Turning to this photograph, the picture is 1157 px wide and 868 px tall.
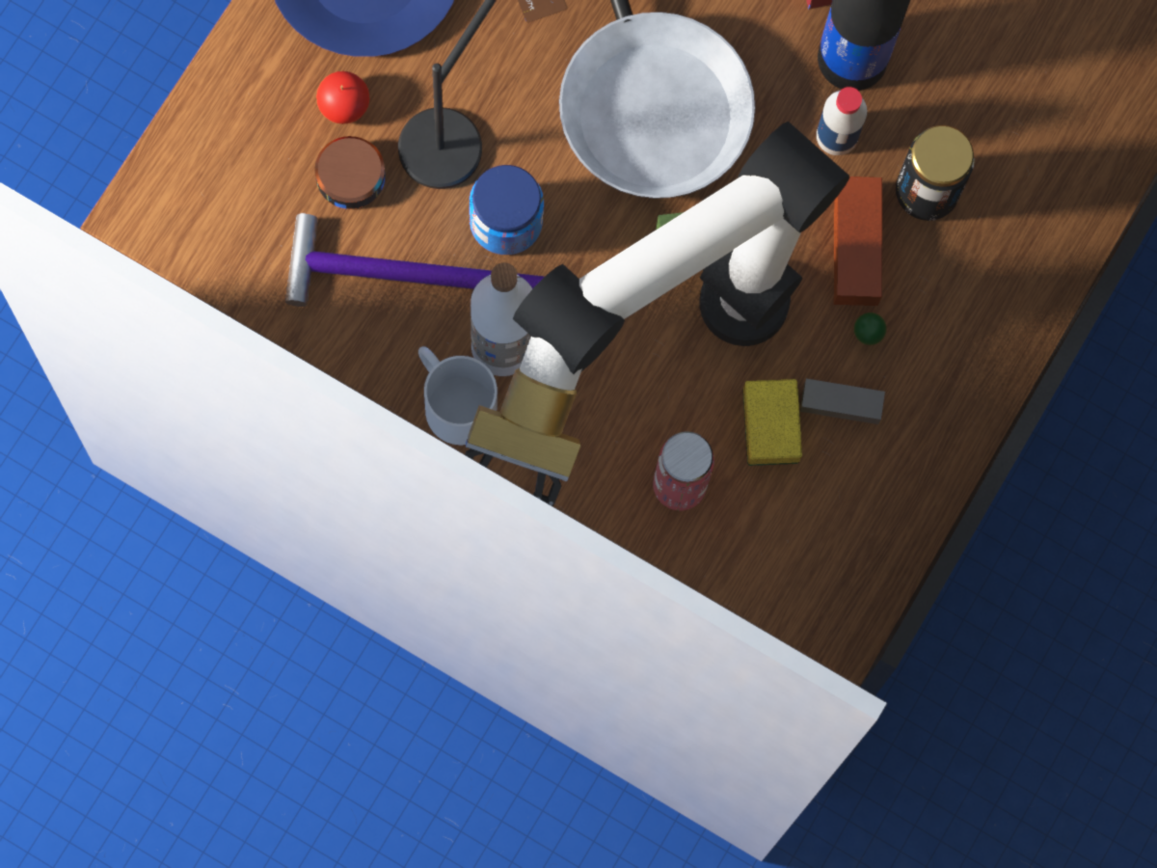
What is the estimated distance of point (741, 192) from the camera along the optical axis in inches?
134.64

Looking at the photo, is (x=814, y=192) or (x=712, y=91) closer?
(x=814, y=192)

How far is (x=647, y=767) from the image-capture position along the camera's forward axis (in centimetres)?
429.2

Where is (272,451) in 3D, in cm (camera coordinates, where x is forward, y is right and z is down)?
(370.2, -36.0, 2.1)

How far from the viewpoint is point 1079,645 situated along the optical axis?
15.041 feet

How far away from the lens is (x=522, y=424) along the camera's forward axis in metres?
3.426

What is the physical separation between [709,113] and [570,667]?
0.709 meters

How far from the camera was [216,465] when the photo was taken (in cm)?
401.1

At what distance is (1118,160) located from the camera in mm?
3911

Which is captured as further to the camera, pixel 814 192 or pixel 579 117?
pixel 579 117

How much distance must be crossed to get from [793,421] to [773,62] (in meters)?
0.472

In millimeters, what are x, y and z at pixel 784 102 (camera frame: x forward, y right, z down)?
(3916, 256, -412)

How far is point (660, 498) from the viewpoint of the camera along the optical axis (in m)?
3.767

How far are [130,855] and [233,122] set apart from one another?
1.162 m

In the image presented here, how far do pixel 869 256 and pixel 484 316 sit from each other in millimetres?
511

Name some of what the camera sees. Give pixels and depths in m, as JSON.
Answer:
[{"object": "ball", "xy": [870, 328], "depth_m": 3.810}, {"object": "bottle", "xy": [842, 122], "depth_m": 3.802}]

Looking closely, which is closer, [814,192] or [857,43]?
[814,192]

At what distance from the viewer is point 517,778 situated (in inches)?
177.74
